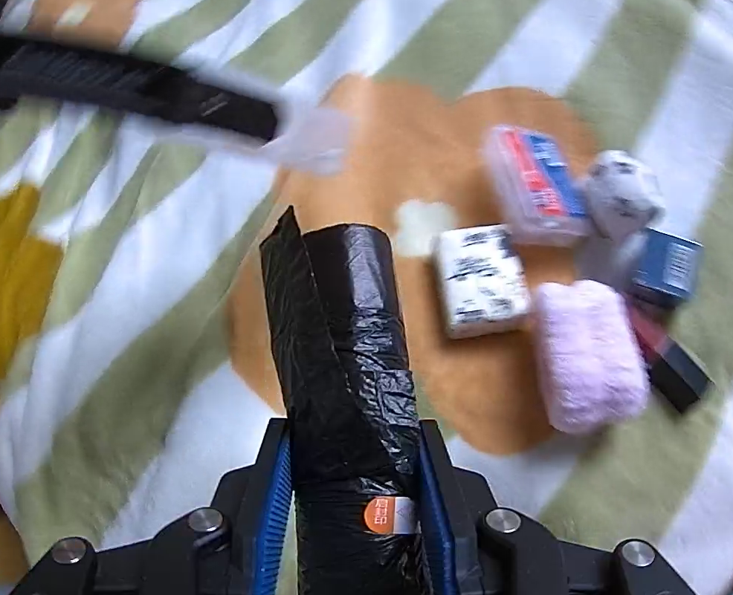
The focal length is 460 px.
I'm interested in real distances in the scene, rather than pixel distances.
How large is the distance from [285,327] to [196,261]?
0.632 ft

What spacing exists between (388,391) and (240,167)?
0.246 meters

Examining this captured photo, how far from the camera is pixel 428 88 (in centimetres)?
30.8

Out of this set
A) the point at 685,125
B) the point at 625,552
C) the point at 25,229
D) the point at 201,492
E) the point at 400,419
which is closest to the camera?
the point at 625,552

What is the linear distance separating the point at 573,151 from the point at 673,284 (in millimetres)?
112

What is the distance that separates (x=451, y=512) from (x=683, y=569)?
203mm

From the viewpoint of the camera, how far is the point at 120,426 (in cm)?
24.7

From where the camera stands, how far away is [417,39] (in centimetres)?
32.1

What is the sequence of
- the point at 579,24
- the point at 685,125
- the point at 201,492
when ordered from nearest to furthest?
1. the point at 201,492
2. the point at 685,125
3. the point at 579,24

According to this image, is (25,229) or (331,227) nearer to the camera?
(331,227)

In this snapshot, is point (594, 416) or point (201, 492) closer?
point (594, 416)

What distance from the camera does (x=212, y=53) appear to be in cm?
36.7

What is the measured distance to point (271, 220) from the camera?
28.8cm

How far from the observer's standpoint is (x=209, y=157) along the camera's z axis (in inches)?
12.46

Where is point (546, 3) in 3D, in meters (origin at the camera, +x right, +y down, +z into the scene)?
(0.152, -0.246, 0.300)

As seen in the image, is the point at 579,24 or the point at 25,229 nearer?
the point at 579,24

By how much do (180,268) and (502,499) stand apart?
0.244 meters

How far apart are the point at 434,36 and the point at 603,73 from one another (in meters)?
0.135

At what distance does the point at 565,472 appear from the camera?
0.202 m

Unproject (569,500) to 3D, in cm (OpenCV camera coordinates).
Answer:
(10.3, 10.0, 19.5)

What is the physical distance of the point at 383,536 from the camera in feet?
0.298

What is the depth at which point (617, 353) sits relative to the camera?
184mm

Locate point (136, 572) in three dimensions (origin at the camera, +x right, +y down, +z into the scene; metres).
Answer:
(-0.039, 0.047, 0.061)
